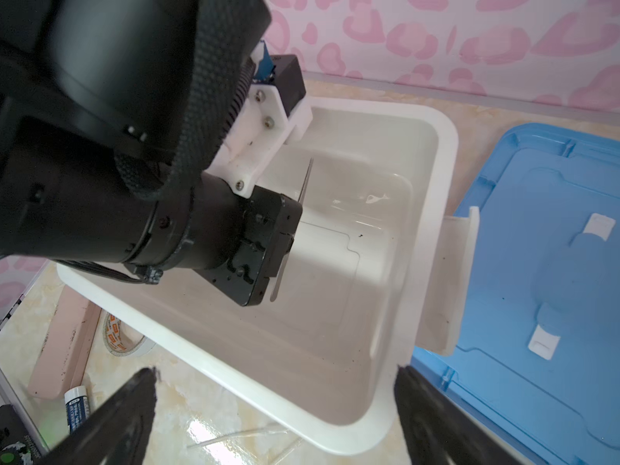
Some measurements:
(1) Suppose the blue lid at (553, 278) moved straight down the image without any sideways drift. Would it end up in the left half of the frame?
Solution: no
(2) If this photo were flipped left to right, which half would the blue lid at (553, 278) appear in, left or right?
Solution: left
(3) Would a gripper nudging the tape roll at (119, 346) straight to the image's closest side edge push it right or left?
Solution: left
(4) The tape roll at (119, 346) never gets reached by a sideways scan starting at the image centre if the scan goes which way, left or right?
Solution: right
